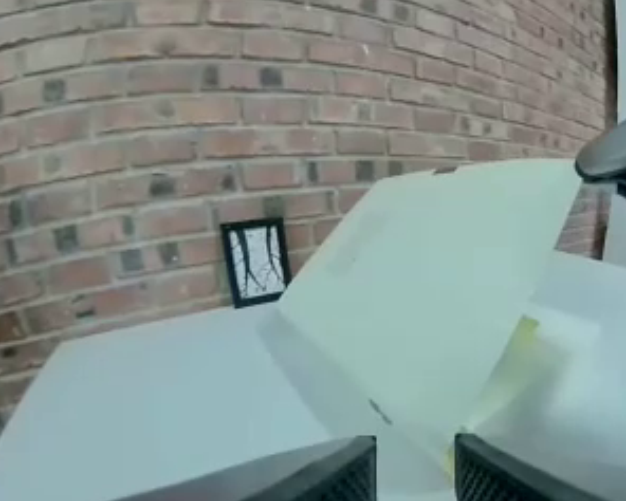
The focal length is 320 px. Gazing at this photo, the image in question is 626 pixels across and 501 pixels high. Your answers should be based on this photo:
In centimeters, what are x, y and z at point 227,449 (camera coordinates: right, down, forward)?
(-8.8, 17.9, 27.2)

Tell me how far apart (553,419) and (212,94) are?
673 millimetres

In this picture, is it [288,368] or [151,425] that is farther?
[288,368]

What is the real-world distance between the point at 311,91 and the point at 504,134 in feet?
1.835

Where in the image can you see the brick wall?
(155, 1)

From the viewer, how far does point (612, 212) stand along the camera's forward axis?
0.943 metres

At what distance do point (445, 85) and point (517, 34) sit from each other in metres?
0.357

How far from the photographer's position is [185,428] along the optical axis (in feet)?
1.002

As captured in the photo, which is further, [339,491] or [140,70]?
[140,70]

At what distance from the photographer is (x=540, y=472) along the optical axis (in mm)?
54

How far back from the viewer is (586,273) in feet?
1.871

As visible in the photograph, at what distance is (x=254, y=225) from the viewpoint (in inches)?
23.75

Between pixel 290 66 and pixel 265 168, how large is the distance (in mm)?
195

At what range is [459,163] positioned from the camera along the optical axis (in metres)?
0.743

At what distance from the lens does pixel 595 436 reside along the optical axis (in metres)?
0.182

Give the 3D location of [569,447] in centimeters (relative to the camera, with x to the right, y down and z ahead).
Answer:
(21.0, 17.1, 18.3)

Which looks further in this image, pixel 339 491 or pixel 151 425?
pixel 151 425

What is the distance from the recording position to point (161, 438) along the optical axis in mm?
293
